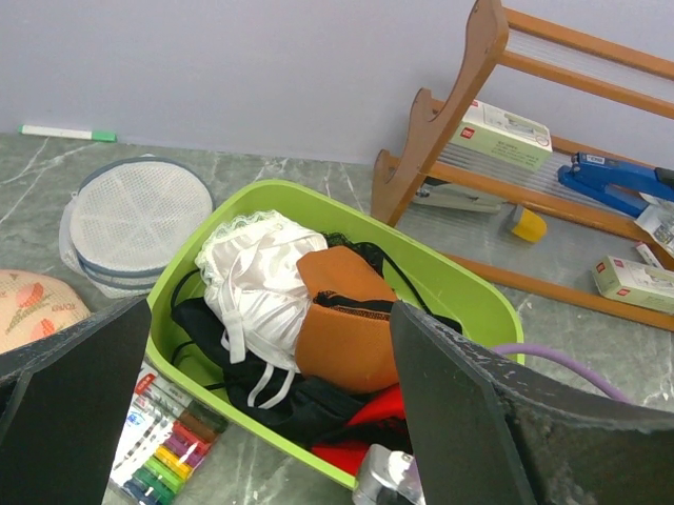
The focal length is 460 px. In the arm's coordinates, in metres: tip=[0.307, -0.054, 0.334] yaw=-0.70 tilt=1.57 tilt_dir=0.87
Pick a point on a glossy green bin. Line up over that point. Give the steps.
Glossy green bin: at (460, 297)
Going straight down, the gripper lands at: (205, 503)
Gap right in the image ≈ 0.269 m
Gap up in the image ≈ 0.220 m
Image right, in the arm's axes = (cos(yaw), sin(yaw)) = (cos(-0.70), sin(-0.70)) = (0.765, -0.644)
Image up, in the arm's axes = (-sin(yaw), cos(yaw)) = (0.644, 0.765)
Move = gap right × image right + gap up × image up = 0.269 × (0.765, -0.644) + 0.220 × (0.644, 0.765) = (0.347, -0.005) m
Target = tip + move = (0.307, -0.054) + (0.347, -0.005) = (0.654, -0.059) m
Length of the move = √(0.347² + (-0.005)²) = 0.347 m
Already lined up (within 0.02 m)? 0.347 ≥ 0.02, so no
